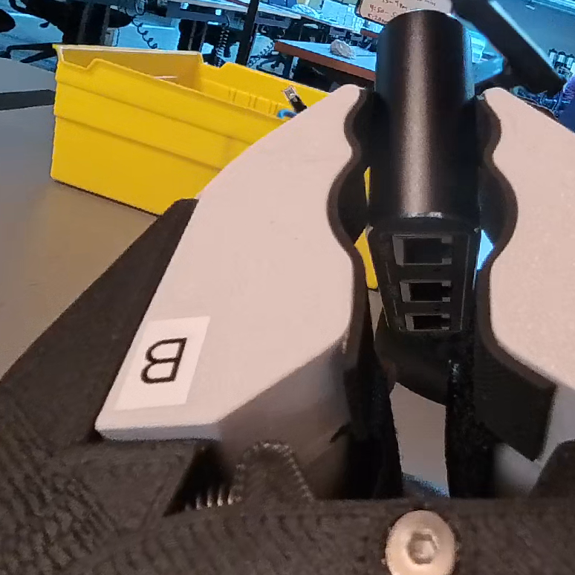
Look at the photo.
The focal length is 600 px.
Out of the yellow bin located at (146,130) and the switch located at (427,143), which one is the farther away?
the yellow bin
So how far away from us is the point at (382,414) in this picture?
roughly 270 mm
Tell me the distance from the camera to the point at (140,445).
roughly 72 mm
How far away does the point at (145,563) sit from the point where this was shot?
roughly 60 mm
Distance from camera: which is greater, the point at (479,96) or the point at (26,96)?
the point at (26,96)
